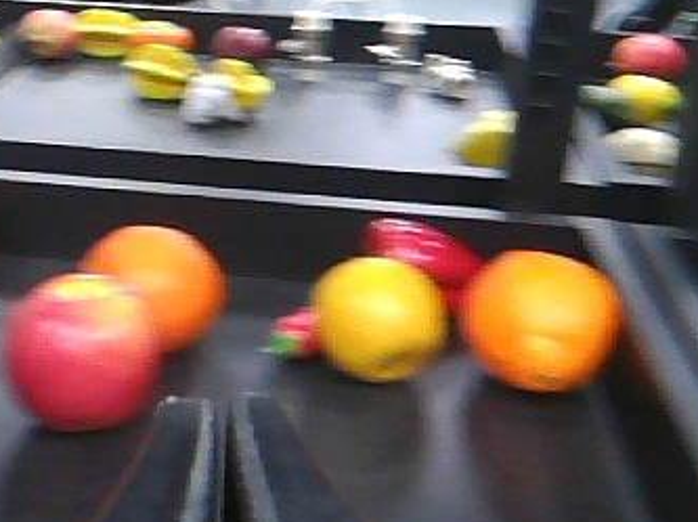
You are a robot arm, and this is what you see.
Q1. Compute the depth of the spot at pixel (x=608, y=367) in camera coordinates. Measure in centimetres.
A1. 72.5 centimeters

Q2. Compute the depth of the spot at pixel (x=571, y=271) in camera coordinates. Measure in centimetres.
A2. 72.0 centimeters

Q3. Compute the depth of the spot at pixel (x=428, y=497) in camera coordinates. Measure in centimetres.
A3. 60.7 centimeters

Q4. Compute the depth of the spot at pixel (x=145, y=22) in camera coordinates. Measure in centimetres.
A4. 158.5 centimeters

Q5. Compute the depth of the spot at pixel (x=457, y=158) in camera coordinates. Measure in centimetres.
A5. 116.4 centimeters

Q6. Compute the depth of the spot at pixel (x=258, y=34) in camera coordinates. Measure in centimetres.
A6. 147.2 centimeters

Q7. What distance separates the spot at pixel (x=457, y=158) from the spot at pixel (x=145, y=22) in centimetres?
A7. 66.0 centimeters

